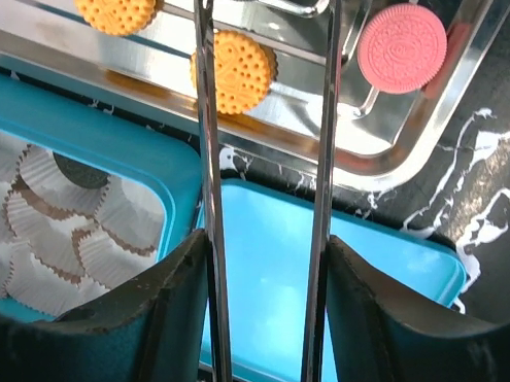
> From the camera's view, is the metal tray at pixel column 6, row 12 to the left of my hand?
yes
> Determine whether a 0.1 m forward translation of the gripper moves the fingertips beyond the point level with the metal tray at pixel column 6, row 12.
no
